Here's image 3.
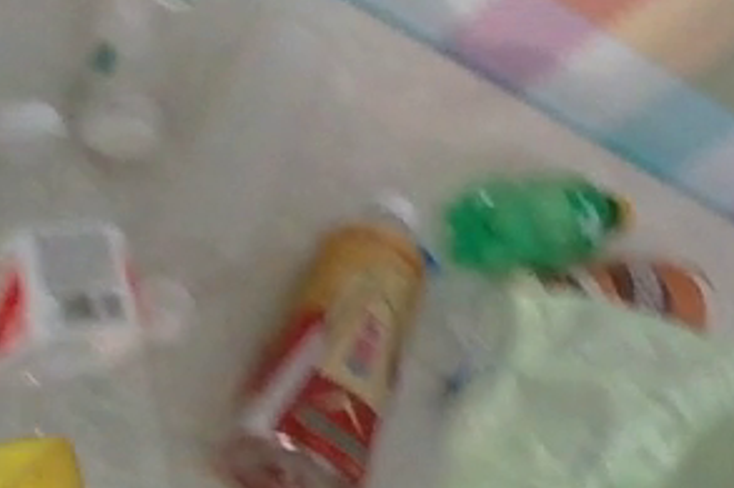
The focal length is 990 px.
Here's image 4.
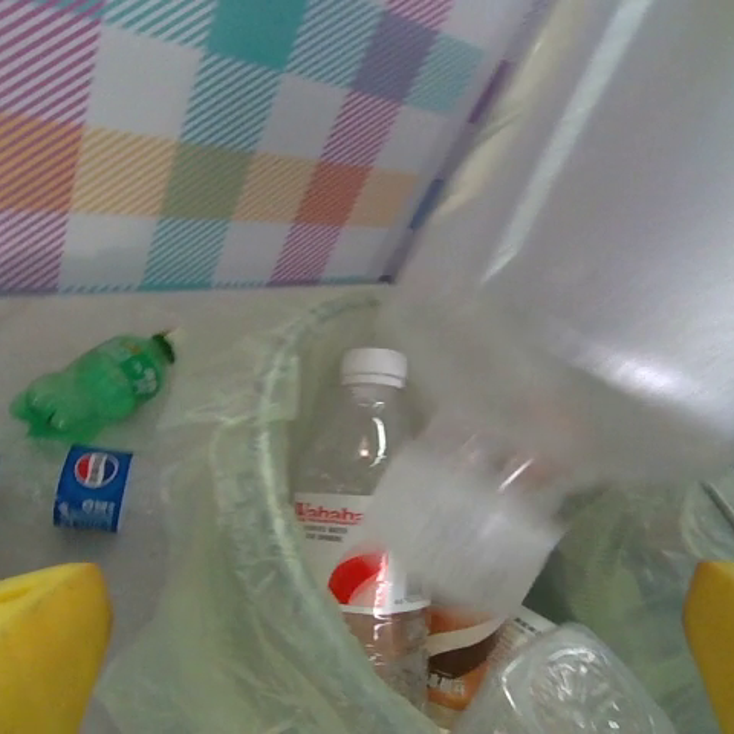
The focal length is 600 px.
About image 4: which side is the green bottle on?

left

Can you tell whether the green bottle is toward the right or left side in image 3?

right

